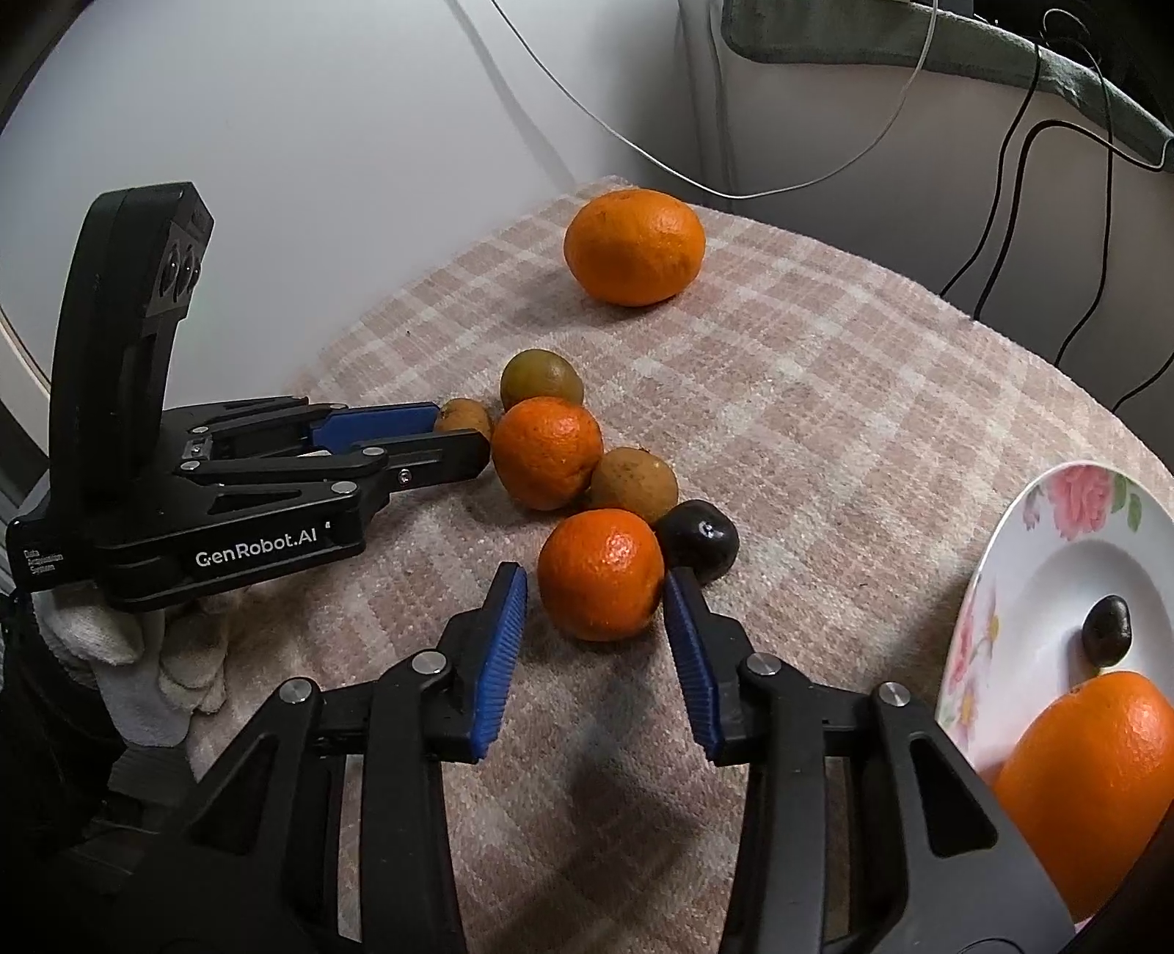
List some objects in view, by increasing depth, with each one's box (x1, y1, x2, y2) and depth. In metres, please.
- orange fruit: [537, 509, 665, 641], 0.110 m
- black olive-like fruit: [654, 500, 740, 585], 0.124 m
- orange fruit: [491, 396, 603, 511], 0.141 m
- orange fruit: [564, 189, 706, 307], 0.190 m

